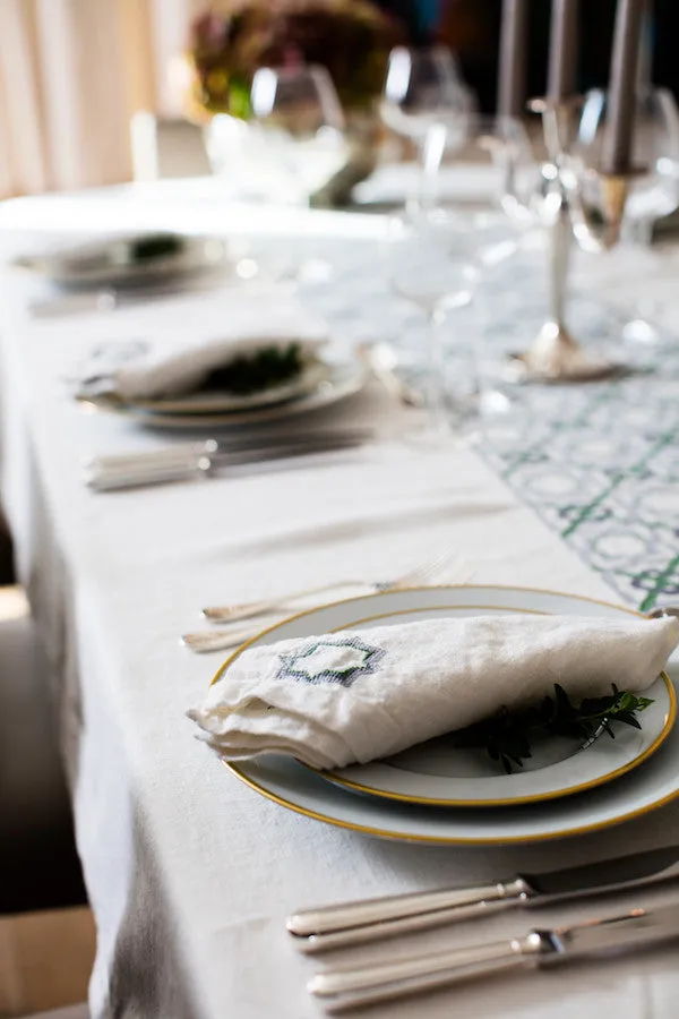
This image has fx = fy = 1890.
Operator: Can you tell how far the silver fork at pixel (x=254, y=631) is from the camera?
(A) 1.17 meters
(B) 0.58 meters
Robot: A
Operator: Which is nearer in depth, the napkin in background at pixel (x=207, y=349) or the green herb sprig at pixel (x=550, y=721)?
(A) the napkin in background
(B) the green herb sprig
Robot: B
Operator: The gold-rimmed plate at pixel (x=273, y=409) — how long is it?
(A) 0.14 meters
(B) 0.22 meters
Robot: B
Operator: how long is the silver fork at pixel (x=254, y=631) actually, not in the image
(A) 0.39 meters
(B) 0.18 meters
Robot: B
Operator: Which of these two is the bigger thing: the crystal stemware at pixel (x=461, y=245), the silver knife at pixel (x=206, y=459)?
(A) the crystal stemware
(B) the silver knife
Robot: A
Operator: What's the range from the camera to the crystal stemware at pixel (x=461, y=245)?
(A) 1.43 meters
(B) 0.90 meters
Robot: A
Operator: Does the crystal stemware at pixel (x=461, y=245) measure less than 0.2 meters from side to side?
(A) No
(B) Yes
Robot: B
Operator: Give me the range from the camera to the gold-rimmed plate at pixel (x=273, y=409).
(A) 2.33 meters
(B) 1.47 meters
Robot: B
